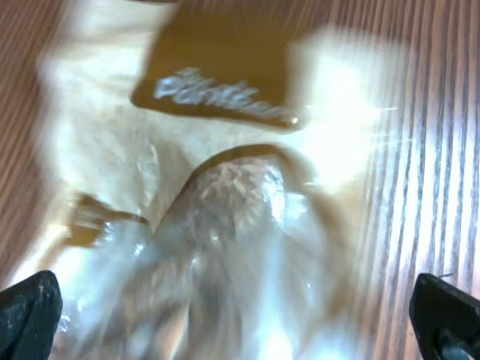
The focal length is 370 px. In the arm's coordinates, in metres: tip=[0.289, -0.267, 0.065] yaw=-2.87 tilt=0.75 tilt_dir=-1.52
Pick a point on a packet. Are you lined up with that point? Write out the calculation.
Packet: at (206, 135)
Spot straight below the gripper: (203, 280)
Error right in the picture ≈ -0.001 m
Error up in the picture ≈ 0.070 m
Picture right, in the arm's axes = (cos(yaw), sin(yaw)) = (cos(-2.87), sin(-2.87)) = (-0.963, -0.268)
Picture up, in the arm's axes = (-sin(yaw), cos(yaw)) = (0.268, -0.963)
Move = error right × picture right + error up × picture up = -0.001 × (-0.963, -0.268) + 0.070 × (0.268, -0.963) = (0.020, -0.067) m
Target = tip + move = (0.289, -0.267) + (0.020, -0.067) = (0.309, -0.334) m
Length of the move = √(0.020² + (-0.067)²) = 0.070 m
Lined up (within 0.02 m)? 0.070 ≥ 0.02, so no
